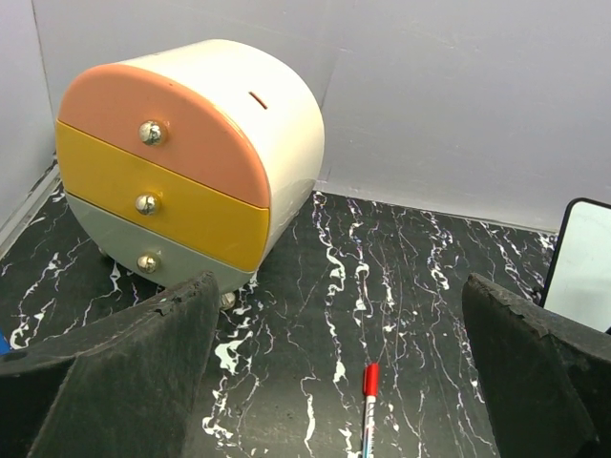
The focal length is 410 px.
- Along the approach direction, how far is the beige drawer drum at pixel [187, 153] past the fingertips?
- Approximately 20.0 centimeters.
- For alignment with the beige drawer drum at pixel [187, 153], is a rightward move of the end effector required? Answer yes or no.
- no
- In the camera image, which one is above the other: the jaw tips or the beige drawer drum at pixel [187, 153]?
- The beige drawer drum at pixel [187, 153].
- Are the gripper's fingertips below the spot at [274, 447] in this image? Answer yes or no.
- No.
